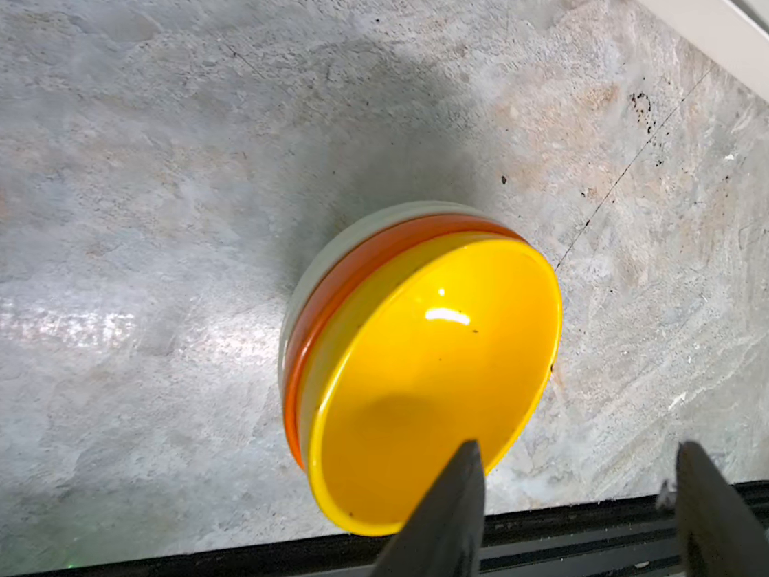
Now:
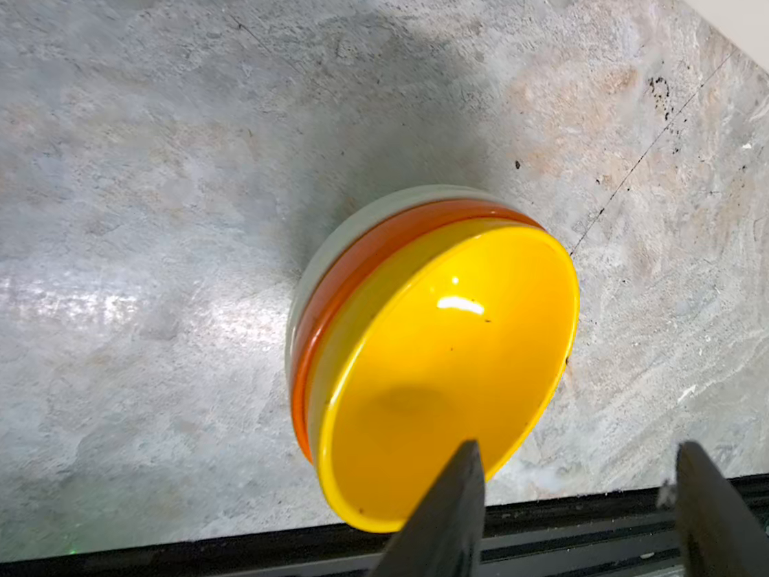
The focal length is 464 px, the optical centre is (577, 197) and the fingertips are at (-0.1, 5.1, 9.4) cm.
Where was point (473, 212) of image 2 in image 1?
[458, 226]
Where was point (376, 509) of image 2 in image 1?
[371, 513]
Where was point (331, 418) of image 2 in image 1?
[320, 426]
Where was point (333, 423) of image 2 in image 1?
[322, 431]
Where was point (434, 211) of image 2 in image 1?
[421, 225]
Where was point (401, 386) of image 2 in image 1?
[391, 395]
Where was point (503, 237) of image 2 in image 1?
[486, 249]
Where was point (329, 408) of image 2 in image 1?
[318, 417]
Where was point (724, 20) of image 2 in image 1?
[701, 37]
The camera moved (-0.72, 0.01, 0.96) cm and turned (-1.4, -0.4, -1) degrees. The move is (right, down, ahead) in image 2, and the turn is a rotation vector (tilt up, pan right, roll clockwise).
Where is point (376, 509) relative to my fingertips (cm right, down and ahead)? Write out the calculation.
Match in image 1: (371, 513)
Lens distortion: small
With the camera's turn undone = (371, 513) rotated by (1.4, 0.4, 1) degrees = (373, 492)
Shift in y = 492 - 509 = -17 px
Pixels from centre = 492 - 197 = 295 px
Depth = (focal length · move down - pixels from centre · move ahead) / shift = (464 · 0.01 - 295 · 0.96) / (-17) = (4.64 - 283.2) / (-17) = -278.56 / (-17) = 16.4 cm
Right of the camera ≈ -7.1 cm
Down from the camera ≈ 10.3 cm
Offset = (right, down, depth) - fingertips = (-7.1, 10.3, 16.4) - (-0.1, 5.1, 9.4) = (-7.0, 5.2, 7.0) cm
Between the fingers? no
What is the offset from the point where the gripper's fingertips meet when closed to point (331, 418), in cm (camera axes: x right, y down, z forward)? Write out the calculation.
Match in image 1: (320, 426)
Lens distortion: small, but non-square pixels can throw off triangulation
Estimated depth ≈ 13.6 cm
Right of the camera ≈ -7.2 cm
Down from the camera ≈ 6.1 cm
Offset = (right, down, depth) - fingertips = (-7.2, 6.1, 13.6) - (-0.1, 5.1, 9.4) = (-7.1, 1.0, 4.2) cm
Between the fingers? no
